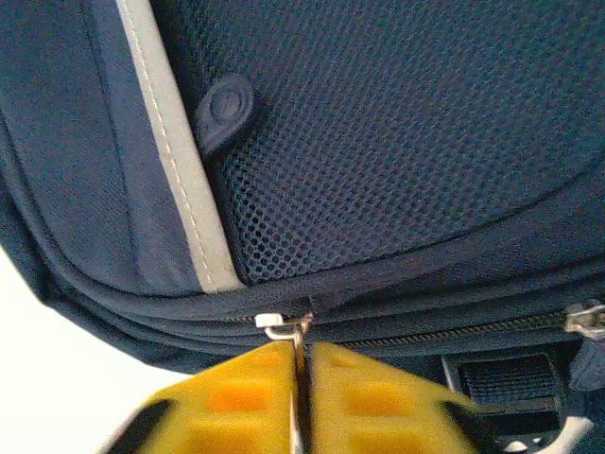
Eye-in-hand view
So how far away from us is point (257, 298) in this picture?
100 millimetres
Determine whether point (281, 20) is located at a distance greater than 86 millimetres from the camera. Answer yes or no.
yes
Estimate how far from the lens point (266, 51) is.
108 millimetres
Find the distance between point (386, 300) and the camera.
106 millimetres
Given 50 millimetres, is point (239, 147) nearer the camera than that? Answer yes or no.
no
